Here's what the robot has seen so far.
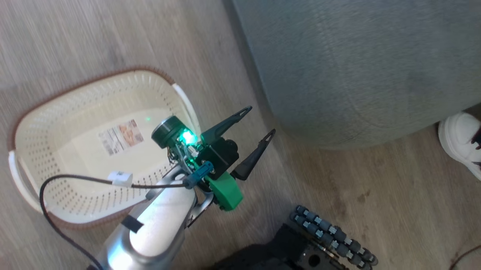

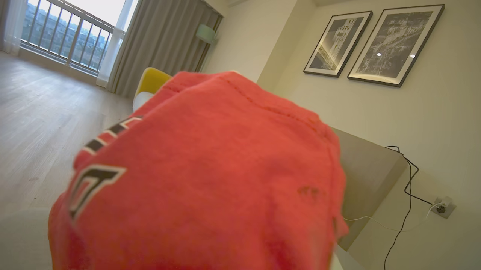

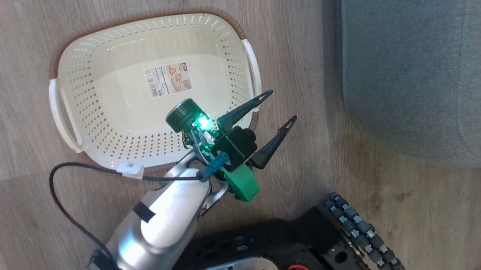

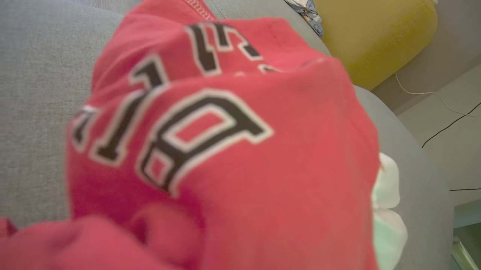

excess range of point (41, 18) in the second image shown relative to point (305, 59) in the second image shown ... 0.3 metres
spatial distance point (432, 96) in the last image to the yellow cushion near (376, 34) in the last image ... 0.4 metres
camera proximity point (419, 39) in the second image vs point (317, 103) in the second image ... point (419, 39) in the second image
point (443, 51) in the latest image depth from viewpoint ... 0.7 metres
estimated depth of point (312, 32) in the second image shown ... 2.0 metres
